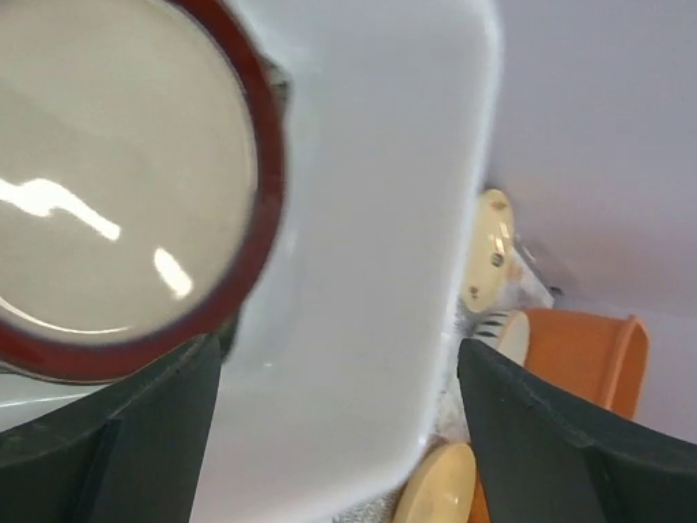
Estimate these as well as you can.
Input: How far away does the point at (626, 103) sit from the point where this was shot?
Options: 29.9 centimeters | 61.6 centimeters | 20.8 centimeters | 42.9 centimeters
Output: 42.9 centimeters
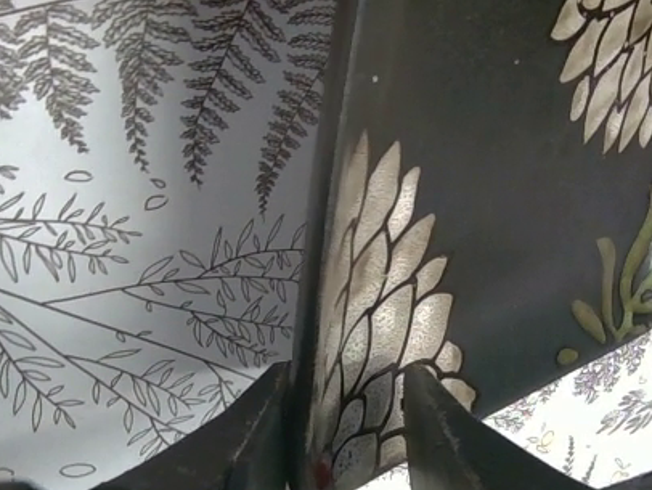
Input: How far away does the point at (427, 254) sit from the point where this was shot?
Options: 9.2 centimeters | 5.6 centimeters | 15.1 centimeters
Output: 15.1 centimeters
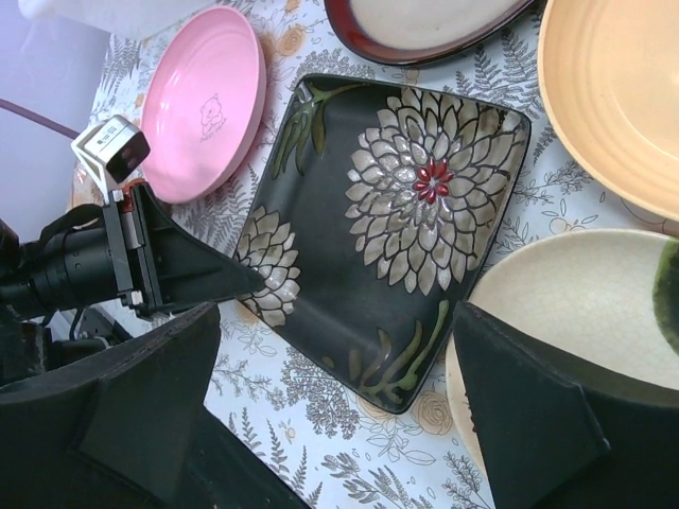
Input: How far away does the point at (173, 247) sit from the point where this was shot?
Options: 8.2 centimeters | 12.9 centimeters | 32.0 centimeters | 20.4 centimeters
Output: 32.0 centimeters
